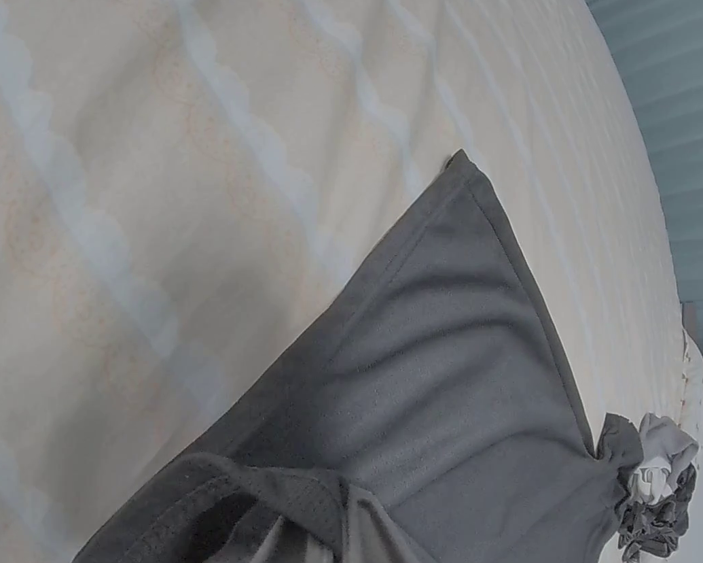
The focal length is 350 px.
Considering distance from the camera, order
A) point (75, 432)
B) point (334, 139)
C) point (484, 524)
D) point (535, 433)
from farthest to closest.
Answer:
point (535, 433) > point (484, 524) > point (334, 139) > point (75, 432)

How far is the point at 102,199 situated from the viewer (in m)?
0.106

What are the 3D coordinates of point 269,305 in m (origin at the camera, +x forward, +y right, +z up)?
(0.140, -0.033, -0.010)

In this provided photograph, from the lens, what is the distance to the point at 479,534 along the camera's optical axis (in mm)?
202

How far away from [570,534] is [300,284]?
0.425 m

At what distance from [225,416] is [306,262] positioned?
0.072m

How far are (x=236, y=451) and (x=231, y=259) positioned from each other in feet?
0.245

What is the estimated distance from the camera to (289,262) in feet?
0.482

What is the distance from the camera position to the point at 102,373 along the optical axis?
10.0 cm

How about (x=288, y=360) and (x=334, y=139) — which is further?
(x=334, y=139)

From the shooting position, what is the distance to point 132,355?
10.7cm

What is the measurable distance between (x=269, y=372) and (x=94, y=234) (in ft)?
0.273

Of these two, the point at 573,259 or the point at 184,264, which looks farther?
the point at 573,259

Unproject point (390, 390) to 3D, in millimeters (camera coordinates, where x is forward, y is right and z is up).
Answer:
(168, 20, -53)

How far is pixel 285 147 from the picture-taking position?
5.93 inches

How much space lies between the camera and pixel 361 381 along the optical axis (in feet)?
0.519

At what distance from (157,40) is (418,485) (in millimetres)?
247

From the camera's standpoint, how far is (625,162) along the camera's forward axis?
1.938 feet

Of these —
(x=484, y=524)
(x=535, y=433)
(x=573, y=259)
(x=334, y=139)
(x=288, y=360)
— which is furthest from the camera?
(x=573, y=259)

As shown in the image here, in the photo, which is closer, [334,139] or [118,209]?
[118,209]

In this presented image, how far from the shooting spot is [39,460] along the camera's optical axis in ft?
0.268

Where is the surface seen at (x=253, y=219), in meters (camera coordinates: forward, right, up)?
(0.139, -0.039, 0.025)

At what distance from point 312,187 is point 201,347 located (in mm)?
84
